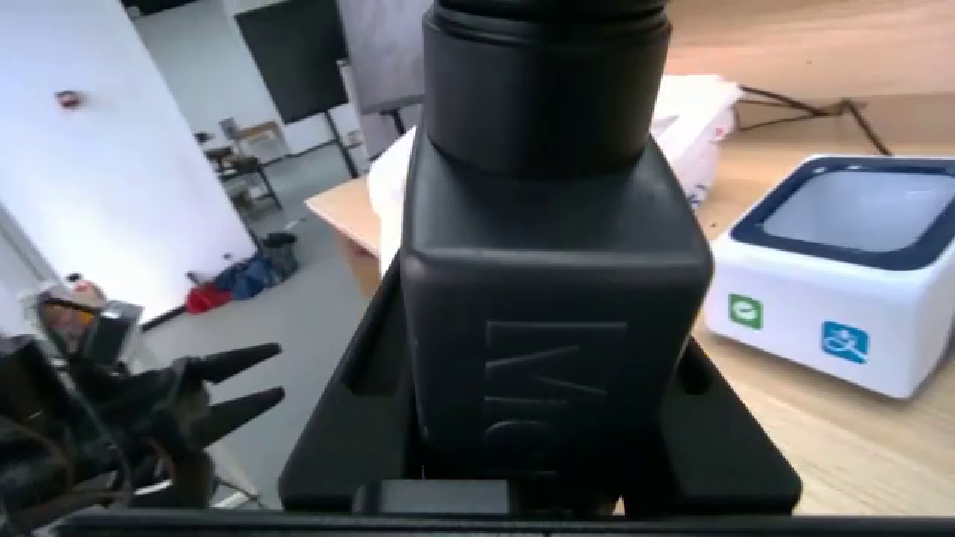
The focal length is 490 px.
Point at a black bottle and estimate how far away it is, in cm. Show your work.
Position in the image: (558, 261)
Edge pixels: (405, 239), (705, 239)
Apparent span = 705 - 405 = 300 px
Actual span ≈ 3.6 cm
Distance = focal length * actual span / apparent span = 490 * 3.6 / 300 = 5.9 cm
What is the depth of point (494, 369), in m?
0.064
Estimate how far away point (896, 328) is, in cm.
19.3
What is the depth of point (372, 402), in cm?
7.9
